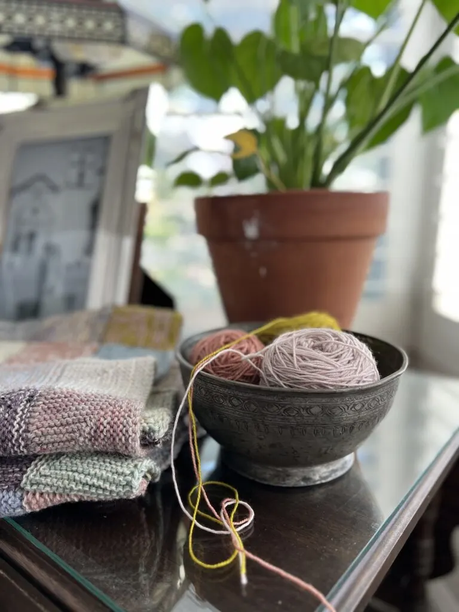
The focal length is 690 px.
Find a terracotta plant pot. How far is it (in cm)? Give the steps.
Position in the image: (292, 250)
Opposite edges: (211, 257), (373, 244)
Size in the image = √((373 - 211)² + (257 - 244)²) = 163 px
Physical size ≈ 15.4 cm
Distance from the camera = focal length × physical size / size in the image = 690 × 15.4 / 163 = 65.2 cm
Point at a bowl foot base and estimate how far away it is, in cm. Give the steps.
Position in the image: (287, 473)
Opposite edges: (222, 459), (348, 470)
Size in the image = √((348 - 222)² + (470 - 459)²) = 126 px
Physical size ≈ 8.9 cm
Distance from the camera = focal length × physical size / size in the image = 690 × 8.9 / 126 = 48.7 cm
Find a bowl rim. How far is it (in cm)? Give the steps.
Position in the image: (284, 389)
Opposite edges: (177, 360), (401, 373)
Size in the image = √((401 - 177)² + (373 - 360)²) = 224 px
Physical size ≈ 14.0 cm
Distance from the camera = focal length × physical size / size in the image = 690 × 14.0 / 224 = 43.1 cm
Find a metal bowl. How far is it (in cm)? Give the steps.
Position in the image: (293, 418)
Opposite edges: (201, 424), (386, 413)
Size in the image = √((386 - 201)² + (424 - 413)²) = 185 px
Physical size ≈ 11.9 cm
Distance from the camera = focal length × physical size / size in the image = 690 × 11.9 / 185 = 44.4 cm
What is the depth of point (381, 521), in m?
0.446
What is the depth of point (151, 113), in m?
0.783
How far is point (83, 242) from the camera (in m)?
0.778
